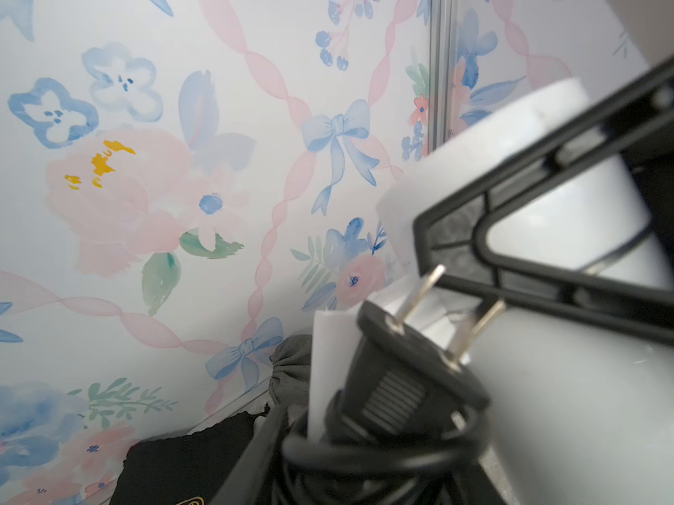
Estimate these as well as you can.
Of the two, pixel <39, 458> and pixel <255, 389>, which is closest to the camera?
pixel <39, 458>

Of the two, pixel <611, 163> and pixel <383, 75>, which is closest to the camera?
pixel <611, 163>

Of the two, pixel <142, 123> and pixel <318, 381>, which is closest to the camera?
pixel <318, 381>

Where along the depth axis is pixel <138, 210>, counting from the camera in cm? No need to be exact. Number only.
38

